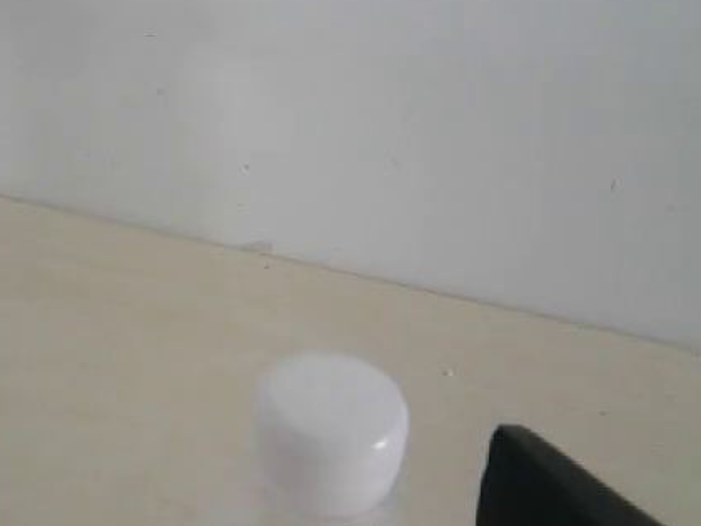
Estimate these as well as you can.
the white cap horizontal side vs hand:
Right
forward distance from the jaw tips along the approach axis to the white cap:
3.8 centimeters
